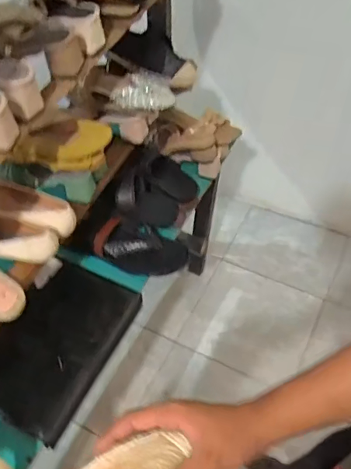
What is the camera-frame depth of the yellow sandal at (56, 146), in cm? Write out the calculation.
Edges: (16, 145), (109, 145)
Physical size across the line of sight ≈ 17.0 cm
Apparent size = 109 - 16 = 93 px
Focal length ≈ 460 px
Depth = focal length * physical size / apparent size = 460 * 17.0 / 93 = 84.1 cm
